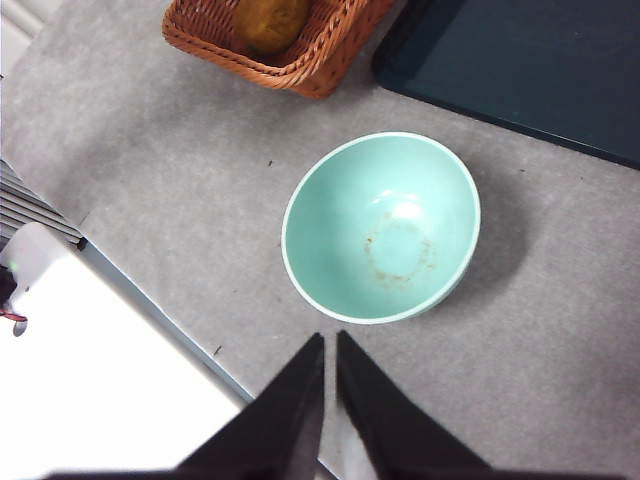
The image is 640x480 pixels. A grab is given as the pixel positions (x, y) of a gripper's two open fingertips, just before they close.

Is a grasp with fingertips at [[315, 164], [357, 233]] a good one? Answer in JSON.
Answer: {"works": true}

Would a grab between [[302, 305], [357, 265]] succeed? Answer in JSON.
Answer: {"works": true}

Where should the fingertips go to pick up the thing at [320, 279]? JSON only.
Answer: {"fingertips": [[417, 231], [476, 177]]}

